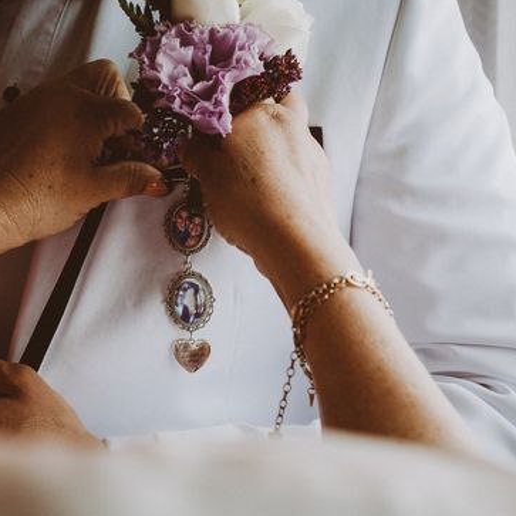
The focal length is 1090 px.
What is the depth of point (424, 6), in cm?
60.6
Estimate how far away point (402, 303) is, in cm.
59.5
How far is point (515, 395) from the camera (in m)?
0.553
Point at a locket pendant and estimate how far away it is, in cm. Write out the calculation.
Pixel: (189, 282)
Endpoints: (188, 182), (191, 371)
Apparent size = √((191 − 188)² + (371 − 182)²) = 189 px
Actual size ≈ 10.5 cm
Depth = focal length × actual size / apparent size = 1090 × 10.5 / 189 = 60.6 cm
